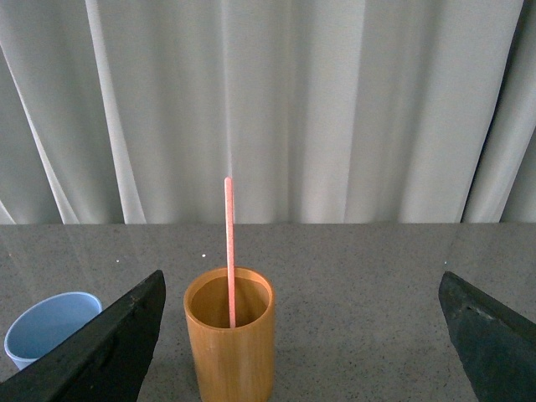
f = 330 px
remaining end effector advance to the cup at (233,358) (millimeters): 102
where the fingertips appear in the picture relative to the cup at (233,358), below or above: above
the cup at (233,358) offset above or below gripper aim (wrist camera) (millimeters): down: 183
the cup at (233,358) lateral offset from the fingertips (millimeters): left: 38
